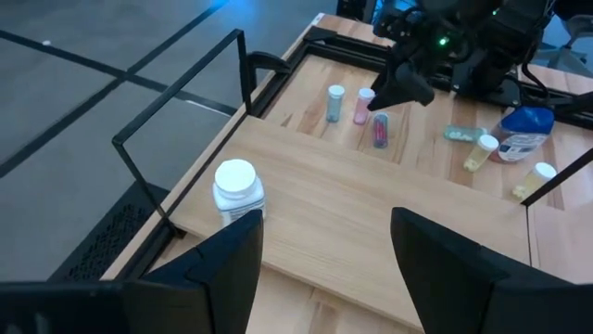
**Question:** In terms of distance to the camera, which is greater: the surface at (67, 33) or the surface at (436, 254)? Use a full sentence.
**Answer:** Between the surface at (67, 33) and the surface at (436, 254), the one lying at greater depth is the surface at (67, 33).

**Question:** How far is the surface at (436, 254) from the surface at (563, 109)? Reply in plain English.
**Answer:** Straight-line distance, the surface at (436, 254) to the surface at (563, 109): 0.662 meters.

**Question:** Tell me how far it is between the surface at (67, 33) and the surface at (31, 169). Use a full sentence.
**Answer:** The 3D distance between the surface at (67, 33) and the surface at (31, 169) comes to 1.315 meters.

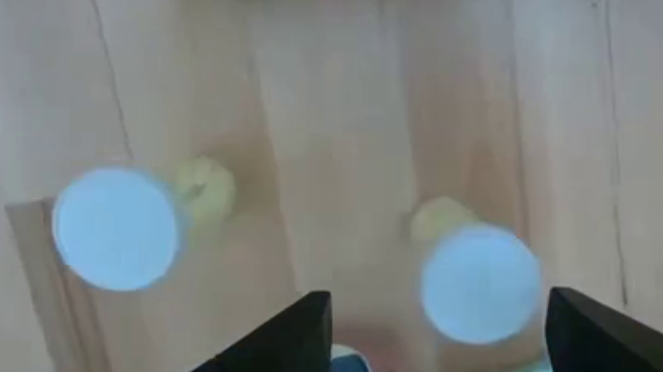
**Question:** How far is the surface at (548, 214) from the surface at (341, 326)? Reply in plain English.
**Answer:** Straight-line distance, the surface at (548, 214) to the surface at (341, 326): 0.078 meters.

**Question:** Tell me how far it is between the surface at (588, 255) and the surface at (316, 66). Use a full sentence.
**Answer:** The 3D distance between the surface at (588, 255) and the surface at (316, 66) comes to 0.107 meters.

